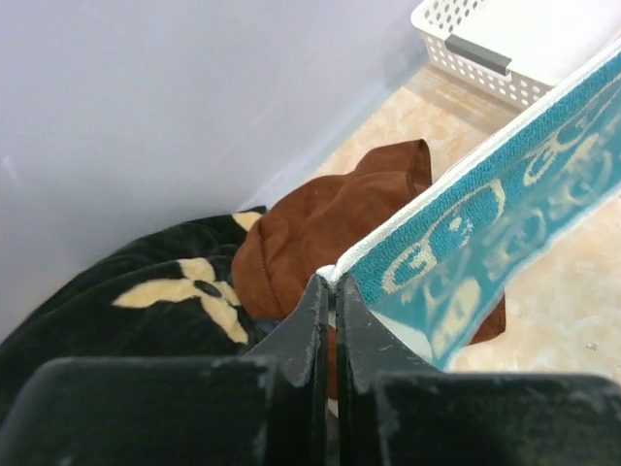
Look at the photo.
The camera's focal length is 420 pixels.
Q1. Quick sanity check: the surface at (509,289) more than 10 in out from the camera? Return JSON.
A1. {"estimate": true}

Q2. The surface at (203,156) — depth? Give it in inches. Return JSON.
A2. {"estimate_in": 19.4}

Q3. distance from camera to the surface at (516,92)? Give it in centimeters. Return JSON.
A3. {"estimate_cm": 43.4}

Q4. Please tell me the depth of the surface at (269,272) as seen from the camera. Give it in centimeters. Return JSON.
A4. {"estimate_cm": 44.2}

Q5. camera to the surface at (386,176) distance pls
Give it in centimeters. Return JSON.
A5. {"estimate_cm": 42.0}

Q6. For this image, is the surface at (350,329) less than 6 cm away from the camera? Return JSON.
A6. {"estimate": false}

